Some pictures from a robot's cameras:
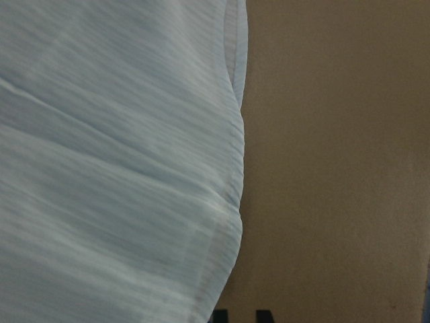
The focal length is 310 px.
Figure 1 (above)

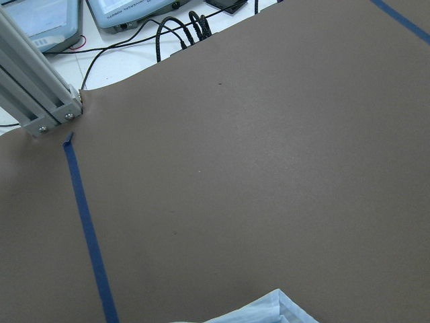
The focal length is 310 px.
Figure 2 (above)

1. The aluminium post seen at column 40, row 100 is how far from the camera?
About 13.0 in.
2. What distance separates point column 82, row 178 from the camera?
About 12.9 in.
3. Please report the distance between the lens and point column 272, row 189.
About 11.1 in.
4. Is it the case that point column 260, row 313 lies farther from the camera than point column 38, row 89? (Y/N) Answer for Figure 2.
N.
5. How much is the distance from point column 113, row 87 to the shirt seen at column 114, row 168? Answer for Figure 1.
About 1.9 in.
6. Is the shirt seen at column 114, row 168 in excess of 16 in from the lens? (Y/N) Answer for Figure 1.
N.
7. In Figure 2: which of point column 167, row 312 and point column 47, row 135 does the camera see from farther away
Point column 47, row 135.
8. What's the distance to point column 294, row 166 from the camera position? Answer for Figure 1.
About 8.6 in.
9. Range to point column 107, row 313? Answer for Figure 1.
About 6.2 in.
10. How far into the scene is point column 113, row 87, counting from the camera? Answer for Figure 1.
About 7.1 in.
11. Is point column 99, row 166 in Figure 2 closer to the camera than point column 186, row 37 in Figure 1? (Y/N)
N.
